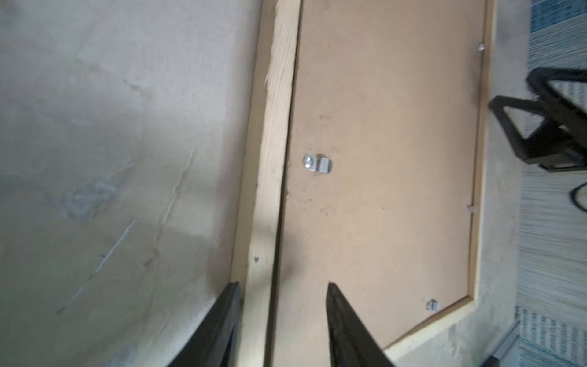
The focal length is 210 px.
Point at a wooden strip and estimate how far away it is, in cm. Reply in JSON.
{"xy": [253, 255], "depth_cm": 10.4}
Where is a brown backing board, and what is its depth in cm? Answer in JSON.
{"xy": [378, 228], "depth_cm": 16.2}
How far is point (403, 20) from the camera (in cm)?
17.3
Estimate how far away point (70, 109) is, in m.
0.08
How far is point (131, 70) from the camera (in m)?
0.09
